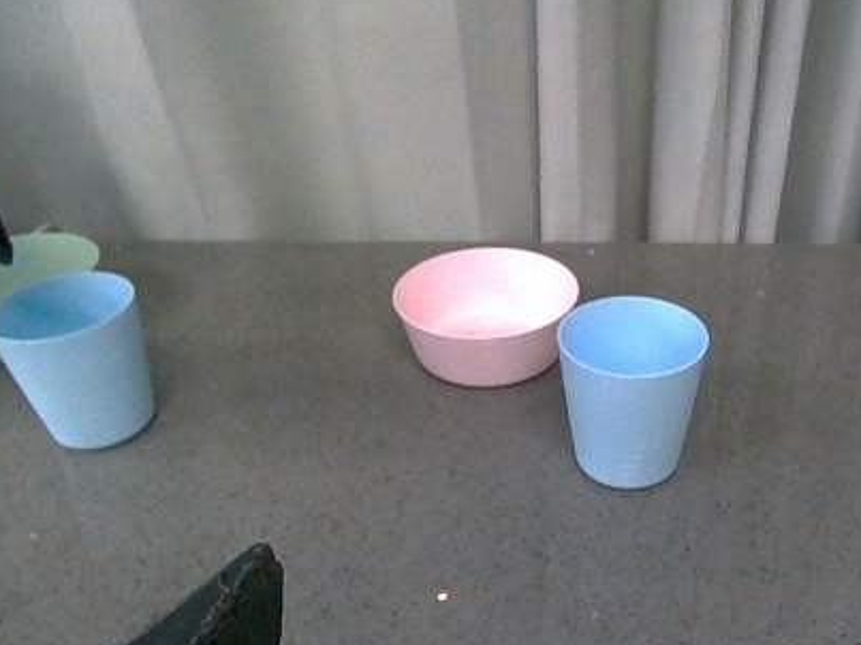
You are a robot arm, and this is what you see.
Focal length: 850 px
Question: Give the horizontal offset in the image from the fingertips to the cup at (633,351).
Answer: right: 0.032m

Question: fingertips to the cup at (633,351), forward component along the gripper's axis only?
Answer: 0.344m

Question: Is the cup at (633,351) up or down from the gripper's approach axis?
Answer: down

